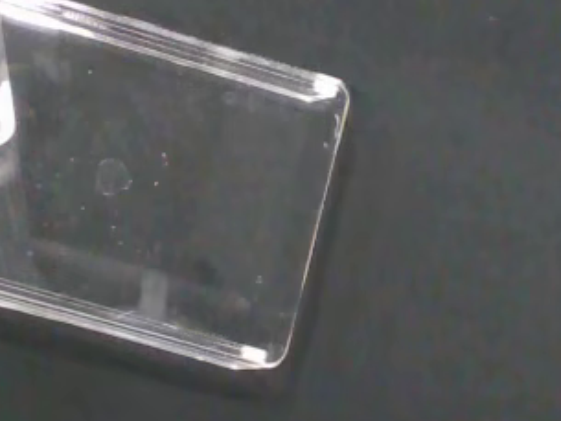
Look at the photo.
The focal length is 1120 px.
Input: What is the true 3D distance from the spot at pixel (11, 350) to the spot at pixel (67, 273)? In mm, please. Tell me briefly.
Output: ~26 millimetres
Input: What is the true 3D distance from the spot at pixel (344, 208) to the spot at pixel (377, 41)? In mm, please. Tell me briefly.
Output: ~62 millimetres
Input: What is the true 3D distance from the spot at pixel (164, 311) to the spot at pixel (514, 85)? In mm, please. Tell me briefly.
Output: ~139 millimetres
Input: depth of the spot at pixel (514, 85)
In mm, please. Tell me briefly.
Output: Approximately 366 millimetres.
